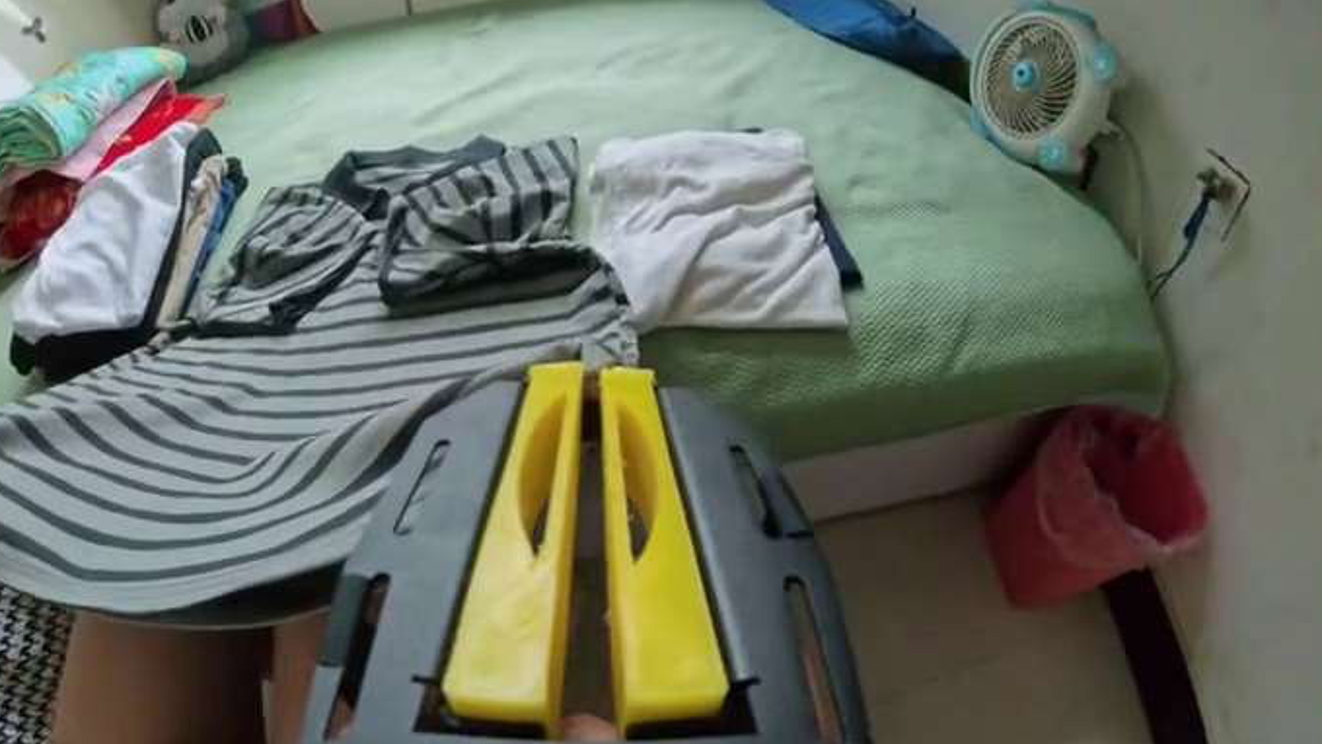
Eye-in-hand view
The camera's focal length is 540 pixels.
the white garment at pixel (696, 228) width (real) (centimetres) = 26
